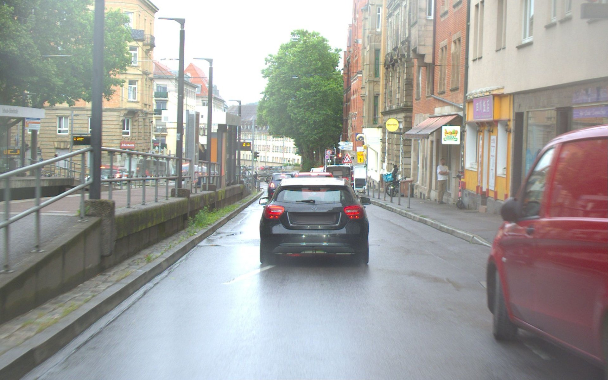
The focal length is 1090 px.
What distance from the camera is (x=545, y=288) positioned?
8.19 metres

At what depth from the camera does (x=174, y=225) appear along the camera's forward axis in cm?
2108

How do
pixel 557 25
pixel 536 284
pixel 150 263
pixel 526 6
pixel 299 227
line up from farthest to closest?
pixel 526 6
pixel 557 25
pixel 299 227
pixel 150 263
pixel 536 284

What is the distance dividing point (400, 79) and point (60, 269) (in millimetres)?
61639

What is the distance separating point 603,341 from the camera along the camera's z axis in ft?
22.2

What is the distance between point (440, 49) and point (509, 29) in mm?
15517

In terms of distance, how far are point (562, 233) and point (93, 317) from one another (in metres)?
4.59

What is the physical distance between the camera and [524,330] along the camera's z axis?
9.47 meters

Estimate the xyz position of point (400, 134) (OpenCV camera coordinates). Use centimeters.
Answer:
(642, -338, 7099)

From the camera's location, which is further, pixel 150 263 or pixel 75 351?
pixel 150 263

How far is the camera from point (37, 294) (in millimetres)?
10157

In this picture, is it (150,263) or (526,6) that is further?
(526,6)

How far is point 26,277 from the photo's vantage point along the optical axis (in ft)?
31.8

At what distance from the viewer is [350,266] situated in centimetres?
1688

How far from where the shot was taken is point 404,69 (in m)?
70.4

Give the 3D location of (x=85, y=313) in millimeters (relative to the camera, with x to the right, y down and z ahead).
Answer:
(-2036, 1188, 10190)

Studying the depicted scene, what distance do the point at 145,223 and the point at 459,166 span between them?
104 feet

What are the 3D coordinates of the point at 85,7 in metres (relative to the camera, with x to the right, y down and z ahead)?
(-14.01, -11.50, 70.17)

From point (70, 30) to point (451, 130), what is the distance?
35357 millimetres

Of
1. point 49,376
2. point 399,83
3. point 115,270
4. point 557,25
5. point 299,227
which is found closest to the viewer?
point 49,376

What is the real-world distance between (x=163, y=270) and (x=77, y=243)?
3.52 metres

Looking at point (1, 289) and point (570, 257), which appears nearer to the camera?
point (570, 257)

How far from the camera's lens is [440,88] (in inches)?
2044
